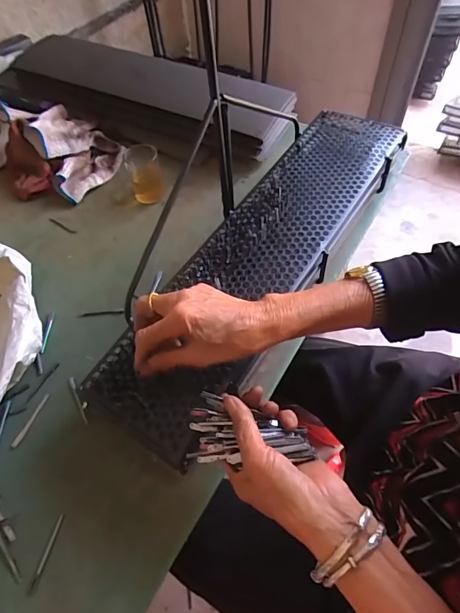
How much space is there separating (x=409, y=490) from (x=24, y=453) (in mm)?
408

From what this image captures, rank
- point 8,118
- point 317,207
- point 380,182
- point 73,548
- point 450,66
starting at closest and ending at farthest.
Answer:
1. point 73,548
2. point 317,207
3. point 380,182
4. point 8,118
5. point 450,66

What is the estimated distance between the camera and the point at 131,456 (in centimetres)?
44.5

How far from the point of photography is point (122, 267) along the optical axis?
1.978 feet

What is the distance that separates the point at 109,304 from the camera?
558 millimetres

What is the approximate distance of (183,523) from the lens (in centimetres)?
39.9

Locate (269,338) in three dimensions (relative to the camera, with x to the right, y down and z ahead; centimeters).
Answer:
(3.6, 2.9, 35.9)

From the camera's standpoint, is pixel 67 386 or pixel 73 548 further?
pixel 67 386

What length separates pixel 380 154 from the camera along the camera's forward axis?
1.919 ft

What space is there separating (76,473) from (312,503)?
0.925ft

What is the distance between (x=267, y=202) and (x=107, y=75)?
22.58 inches

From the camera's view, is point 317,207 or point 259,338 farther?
point 317,207

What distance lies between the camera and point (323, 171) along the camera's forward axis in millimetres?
569

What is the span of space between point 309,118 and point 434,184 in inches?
43.28

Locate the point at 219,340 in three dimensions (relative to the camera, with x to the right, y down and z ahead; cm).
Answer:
(-1.0, 3.0, 34.8)

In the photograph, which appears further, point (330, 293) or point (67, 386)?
point (67, 386)

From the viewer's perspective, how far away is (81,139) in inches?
28.93

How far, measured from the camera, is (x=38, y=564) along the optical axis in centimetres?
39.1

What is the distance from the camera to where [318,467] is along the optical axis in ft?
1.05

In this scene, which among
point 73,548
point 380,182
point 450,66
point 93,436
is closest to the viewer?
point 73,548

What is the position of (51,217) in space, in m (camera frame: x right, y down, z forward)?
(-0.312, -0.156, 0.677)

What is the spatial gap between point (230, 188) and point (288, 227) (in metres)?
0.10

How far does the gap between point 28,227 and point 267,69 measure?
4.722ft
